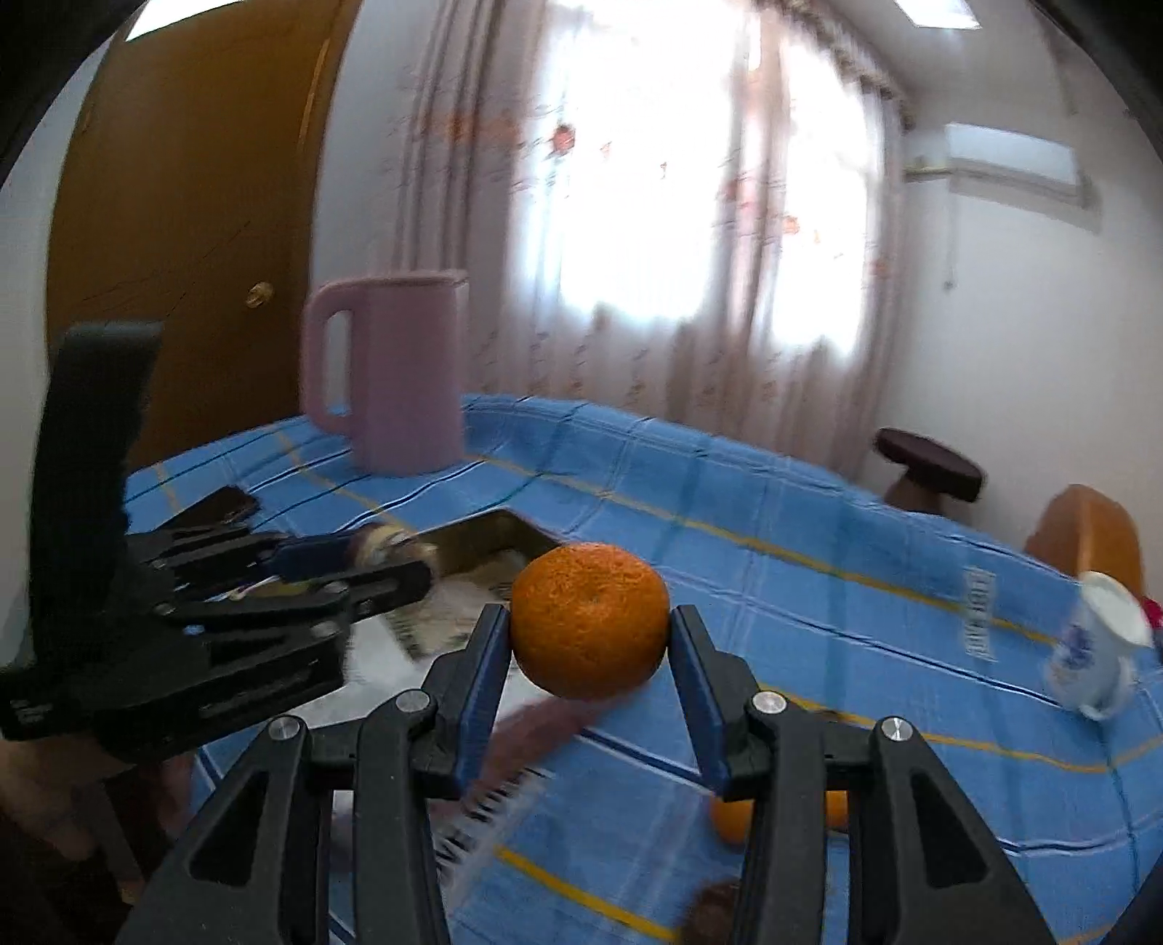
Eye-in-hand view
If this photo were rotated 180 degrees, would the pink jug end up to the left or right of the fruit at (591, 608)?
Right
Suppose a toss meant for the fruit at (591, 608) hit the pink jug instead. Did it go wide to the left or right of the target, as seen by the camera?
Left
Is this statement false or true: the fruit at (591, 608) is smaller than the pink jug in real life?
True
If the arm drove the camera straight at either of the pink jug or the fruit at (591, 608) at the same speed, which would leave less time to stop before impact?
The fruit
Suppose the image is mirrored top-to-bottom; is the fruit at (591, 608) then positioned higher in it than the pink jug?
Yes
